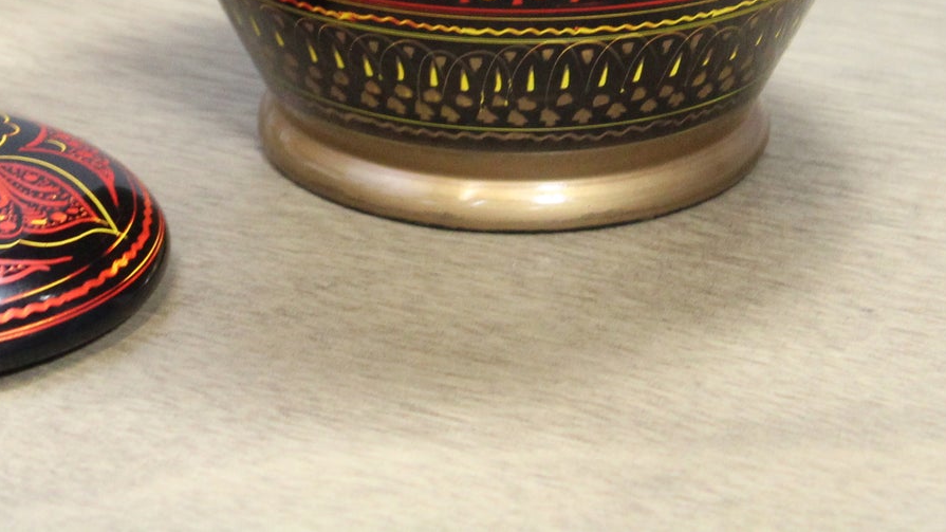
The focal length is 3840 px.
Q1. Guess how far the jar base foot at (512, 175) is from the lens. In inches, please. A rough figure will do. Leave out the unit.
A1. 31

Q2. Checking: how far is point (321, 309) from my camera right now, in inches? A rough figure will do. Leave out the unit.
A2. 30

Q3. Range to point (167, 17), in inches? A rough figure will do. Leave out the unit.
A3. 35

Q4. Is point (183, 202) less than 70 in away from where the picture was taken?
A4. Yes

